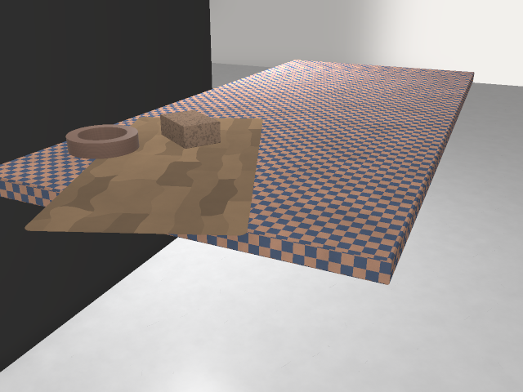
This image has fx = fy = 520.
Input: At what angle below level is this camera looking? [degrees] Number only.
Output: 23
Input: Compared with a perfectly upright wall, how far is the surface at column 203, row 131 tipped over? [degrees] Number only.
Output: 0
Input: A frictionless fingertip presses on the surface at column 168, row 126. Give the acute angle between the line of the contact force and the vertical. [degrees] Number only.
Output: 90
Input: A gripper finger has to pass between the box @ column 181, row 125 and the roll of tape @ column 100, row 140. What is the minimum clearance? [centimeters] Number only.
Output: 5.2
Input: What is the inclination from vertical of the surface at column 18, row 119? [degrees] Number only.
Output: 0
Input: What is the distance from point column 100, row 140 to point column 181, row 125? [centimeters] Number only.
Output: 14.5
